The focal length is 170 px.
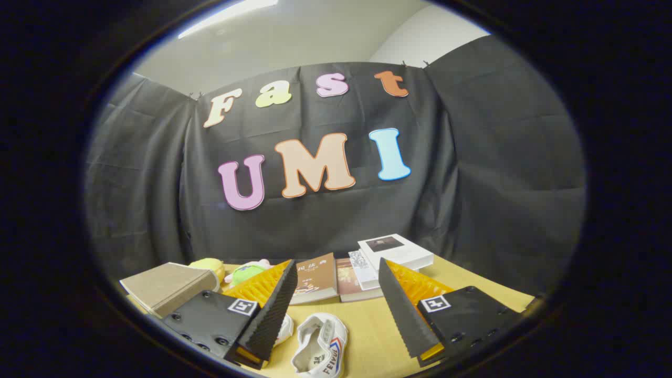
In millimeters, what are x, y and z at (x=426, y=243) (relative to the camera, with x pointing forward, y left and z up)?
(846, -487, -311)

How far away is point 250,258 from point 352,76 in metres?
1.43

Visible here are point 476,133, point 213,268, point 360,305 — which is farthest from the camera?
point 476,133

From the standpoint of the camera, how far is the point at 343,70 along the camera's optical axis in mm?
872

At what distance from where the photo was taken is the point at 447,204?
0.82 meters

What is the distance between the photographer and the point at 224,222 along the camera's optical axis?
819 millimetres

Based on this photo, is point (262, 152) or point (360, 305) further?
point (262, 152)

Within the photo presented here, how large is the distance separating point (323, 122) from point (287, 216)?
60.3 centimetres

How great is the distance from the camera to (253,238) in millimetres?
841

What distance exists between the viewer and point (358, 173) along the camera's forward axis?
0.86 m

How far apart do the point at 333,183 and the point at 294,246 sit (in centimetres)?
43.4

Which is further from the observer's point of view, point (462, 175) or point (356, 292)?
point (462, 175)

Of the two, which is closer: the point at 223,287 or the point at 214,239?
the point at 223,287

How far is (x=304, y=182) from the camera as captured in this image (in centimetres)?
85.8

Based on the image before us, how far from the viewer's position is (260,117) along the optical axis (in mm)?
836

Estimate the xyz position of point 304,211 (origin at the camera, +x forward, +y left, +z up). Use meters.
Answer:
(0.864, 0.181, -0.093)

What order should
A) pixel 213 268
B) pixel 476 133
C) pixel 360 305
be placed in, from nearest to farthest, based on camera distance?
pixel 360 305, pixel 213 268, pixel 476 133

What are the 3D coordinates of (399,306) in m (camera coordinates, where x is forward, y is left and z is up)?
(0.078, -0.036, -0.076)

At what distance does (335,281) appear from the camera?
1.392 ft

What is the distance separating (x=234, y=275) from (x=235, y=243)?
1.578ft

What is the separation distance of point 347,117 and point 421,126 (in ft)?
1.41

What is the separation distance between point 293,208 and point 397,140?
2.265 feet

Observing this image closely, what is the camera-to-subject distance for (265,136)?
0.84 meters
